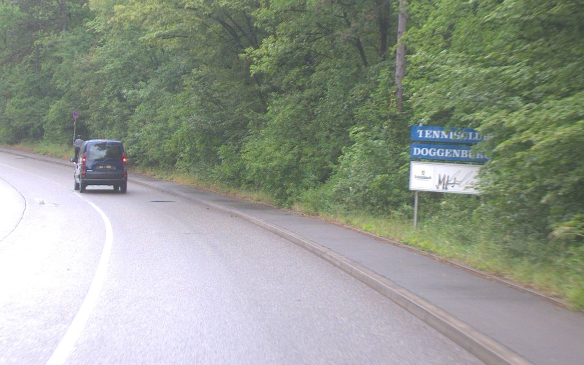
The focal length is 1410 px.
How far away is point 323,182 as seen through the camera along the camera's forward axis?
3514cm

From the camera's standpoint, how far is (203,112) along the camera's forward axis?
170 feet

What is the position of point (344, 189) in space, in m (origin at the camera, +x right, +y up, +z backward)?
(1.19, -0.15, -31.78)

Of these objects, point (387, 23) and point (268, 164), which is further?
point (268, 164)

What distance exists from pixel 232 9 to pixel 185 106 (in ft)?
57.4

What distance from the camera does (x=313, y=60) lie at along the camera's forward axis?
42284 mm

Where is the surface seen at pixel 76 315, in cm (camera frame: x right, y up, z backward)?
(-208, -128, -1357)

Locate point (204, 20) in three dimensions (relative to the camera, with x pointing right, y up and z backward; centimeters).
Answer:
(-249, 459, -4009)

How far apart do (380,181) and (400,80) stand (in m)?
3.33

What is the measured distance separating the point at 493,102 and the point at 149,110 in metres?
42.1

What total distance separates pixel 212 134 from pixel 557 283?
35303mm

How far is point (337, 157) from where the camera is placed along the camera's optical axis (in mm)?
35122

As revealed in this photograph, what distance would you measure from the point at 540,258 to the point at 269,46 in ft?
78.9

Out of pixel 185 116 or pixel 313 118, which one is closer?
pixel 313 118

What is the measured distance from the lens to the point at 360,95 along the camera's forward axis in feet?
110

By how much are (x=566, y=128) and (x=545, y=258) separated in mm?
1768

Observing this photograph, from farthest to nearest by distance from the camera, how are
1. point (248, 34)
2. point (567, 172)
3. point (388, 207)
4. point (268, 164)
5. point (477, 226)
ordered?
point (248, 34) → point (268, 164) → point (388, 207) → point (477, 226) → point (567, 172)

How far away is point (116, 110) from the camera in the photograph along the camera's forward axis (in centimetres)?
7250

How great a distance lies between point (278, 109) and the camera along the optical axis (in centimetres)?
4431

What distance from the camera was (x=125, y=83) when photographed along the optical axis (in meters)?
69.8

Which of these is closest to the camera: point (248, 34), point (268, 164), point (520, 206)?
point (520, 206)

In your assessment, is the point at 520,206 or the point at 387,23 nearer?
the point at 520,206

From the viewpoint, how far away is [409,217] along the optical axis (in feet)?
90.5
